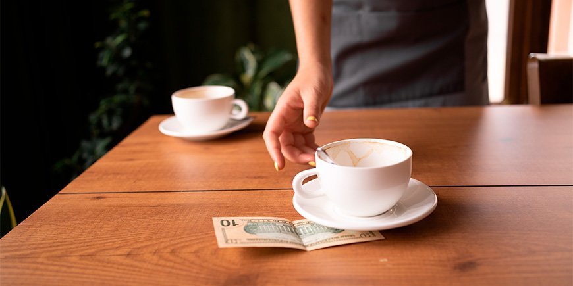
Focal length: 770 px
<question>Find the depth of the white saucer at (384, 221). Answer in cm. Digits only.</question>
<answer>79.6</answer>
<question>Length of the white saucer at (384, 221)? Answer in cm. Digits only.</question>
<answer>14.9</answer>
<question>Tell me how far into the scene the cup and saucer set at (362, 187) sits, measured from the camera. Answer in cm. Digits only.</question>
<answer>78.0</answer>
<question>How long is the cup and saucer set at (362, 187)? Answer in cm. Digits only.</question>
<answer>15.1</answer>
